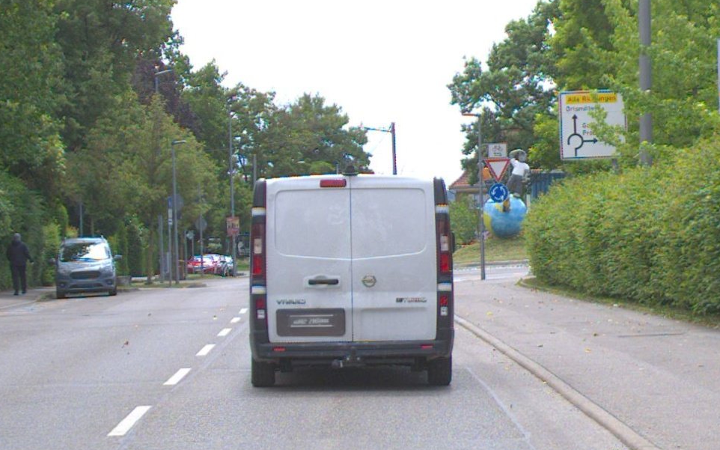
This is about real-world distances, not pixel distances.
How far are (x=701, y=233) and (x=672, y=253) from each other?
6.61 metres

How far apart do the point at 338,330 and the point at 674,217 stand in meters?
17.8

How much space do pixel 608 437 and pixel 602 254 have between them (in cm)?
3230

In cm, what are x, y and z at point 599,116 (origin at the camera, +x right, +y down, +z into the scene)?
(531, -239, 5688)

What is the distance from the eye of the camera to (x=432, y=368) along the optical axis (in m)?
22.3

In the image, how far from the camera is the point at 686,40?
45.9m

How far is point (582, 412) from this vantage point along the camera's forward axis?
20.5 m

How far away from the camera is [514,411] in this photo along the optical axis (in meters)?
20.5

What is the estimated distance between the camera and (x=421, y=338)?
22.3 m

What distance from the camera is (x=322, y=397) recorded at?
2205 cm

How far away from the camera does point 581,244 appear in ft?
180

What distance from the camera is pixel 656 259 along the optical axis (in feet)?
139

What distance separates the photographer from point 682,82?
5172cm

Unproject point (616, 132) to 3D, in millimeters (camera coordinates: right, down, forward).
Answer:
(5697, -2031, 56834)

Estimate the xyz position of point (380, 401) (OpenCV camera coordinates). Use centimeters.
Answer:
(17, 149, 2169)
